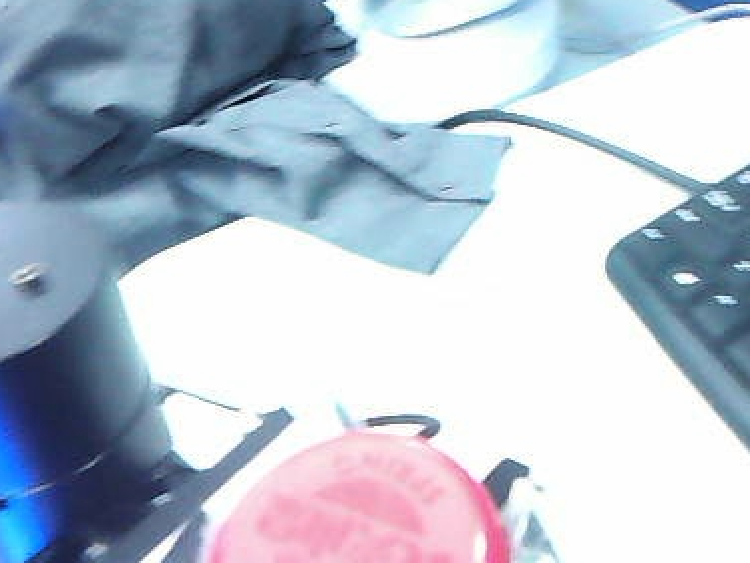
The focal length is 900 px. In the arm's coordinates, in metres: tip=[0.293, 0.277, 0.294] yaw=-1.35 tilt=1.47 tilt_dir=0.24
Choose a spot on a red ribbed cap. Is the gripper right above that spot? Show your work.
Red ribbed cap: pixel (365, 550)
Going straight down, the gripper lands at: (364, 530)
Gap right in the picture ≈ 0.002 m
Gap up in the picture ≈ -0.009 m
Picture right, in the arm's axes = (cos(yaw), sin(yaw)) = (cos(-1.35), sin(-1.35)) = (0.219, -0.976)
Picture up, in the arm's axes = (-sin(yaw), cos(yaw)) = (0.976, 0.219)
Move = gap right * picture right + gap up * picture up = 0.002 * (0.219, -0.976) + (-0.009) * (0.976, 0.219) = (-0.008, -0.004) m
Target = tip + move = (0.293, 0.277) + (-0.008, -0.004) = (0.285, 0.273) m
Distance to move = sqrt((-0.008)^2 + (-0.004)^2) = 0.009 m
Lined up (within 0.02 m)? 0.009 < 0.02, so yes
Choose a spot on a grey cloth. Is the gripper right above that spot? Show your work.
Grey cloth: pixel (126, 80)
Going straight down, the gripper lands at: (364, 530)
Gap right in the picture ≈ -0.197 m
Gap up in the picture ≈ 0.366 m
Picture right, in the arm's axes = (cos(yaw), sin(yaw)) = (cos(-1.35), sin(-1.35)) = (0.219, -0.976)
Picture up, in the arm's axes = (-sin(yaw), cos(yaw)) = (0.976, 0.219)
Move = gap right * picture right + gap up * picture up = -0.197 * (0.219, -0.976) + 0.366 * (0.976, 0.219) = (0.314, 0.272) m
Target = tip + move = (0.293, 0.277) + (0.314, 0.272) = (0.607, 0.549) m
Distance to move = sqrt(0.314^2 + 0.272^2) = 0.415 m
Lined up (within 0.02 m)? 0.415 >= 0.02, so no
